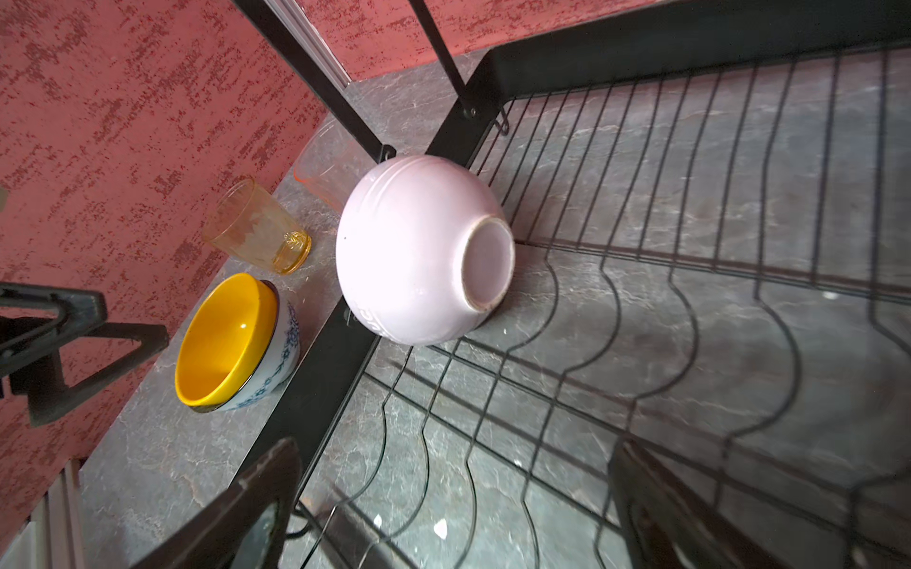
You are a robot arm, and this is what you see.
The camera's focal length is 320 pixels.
Q: quick check: gripper to the left of the blue-white patterned bowl at (276,366)?
A: no
Q: Give the sideways direction in the photo in which the yellow bowl at (229,334) must be moved to align with the gripper.
A: right
